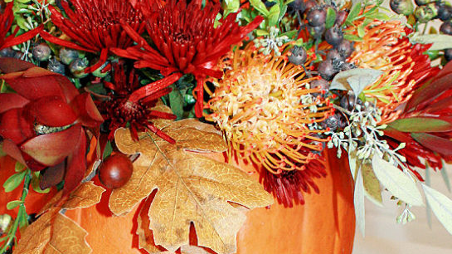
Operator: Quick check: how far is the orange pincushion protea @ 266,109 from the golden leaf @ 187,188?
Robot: That's roughly 7.9 centimetres.
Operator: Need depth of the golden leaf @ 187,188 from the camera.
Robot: It's roughly 81.1 centimetres from the lens.
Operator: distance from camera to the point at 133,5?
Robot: The point at 133,5 sits about 81.2 centimetres away.
